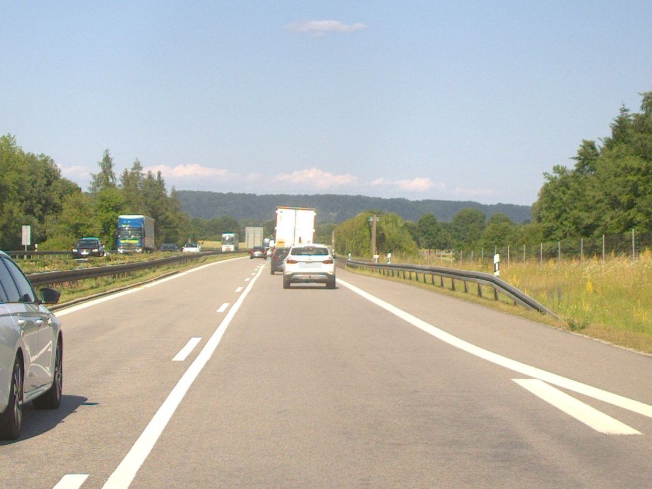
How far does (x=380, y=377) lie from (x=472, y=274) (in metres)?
37.6

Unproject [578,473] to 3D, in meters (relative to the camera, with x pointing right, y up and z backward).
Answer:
(1.67, -1.50, -12.51)

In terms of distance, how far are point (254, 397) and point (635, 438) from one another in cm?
462

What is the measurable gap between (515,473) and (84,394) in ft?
22.7

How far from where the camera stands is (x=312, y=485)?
1188cm

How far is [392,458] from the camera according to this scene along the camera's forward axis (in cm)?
1325

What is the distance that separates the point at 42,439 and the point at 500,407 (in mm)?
4855

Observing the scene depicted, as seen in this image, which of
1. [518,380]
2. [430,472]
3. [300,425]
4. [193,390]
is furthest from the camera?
[518,380]

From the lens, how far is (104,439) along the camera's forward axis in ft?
47.2

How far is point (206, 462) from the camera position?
13025mm

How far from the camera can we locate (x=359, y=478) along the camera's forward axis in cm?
1226

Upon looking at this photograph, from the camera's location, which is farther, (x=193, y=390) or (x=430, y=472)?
(x=193, y=390)

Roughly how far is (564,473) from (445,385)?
24.9ft

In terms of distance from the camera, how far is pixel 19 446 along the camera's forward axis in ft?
45.8

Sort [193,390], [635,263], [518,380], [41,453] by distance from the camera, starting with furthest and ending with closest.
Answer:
[635,263]
[518,380]
[193,390]
[41,453]

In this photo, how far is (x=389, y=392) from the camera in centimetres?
1886

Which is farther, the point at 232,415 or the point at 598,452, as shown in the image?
the point at 232,415

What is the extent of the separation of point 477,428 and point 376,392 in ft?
11.1

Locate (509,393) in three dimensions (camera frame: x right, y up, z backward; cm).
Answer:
(184, -148, -1900)

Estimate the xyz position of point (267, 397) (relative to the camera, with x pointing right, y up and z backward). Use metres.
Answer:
(-0.57, -1.48, -18.34)

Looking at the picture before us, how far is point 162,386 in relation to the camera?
1947 cm

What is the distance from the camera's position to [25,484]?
458 inches
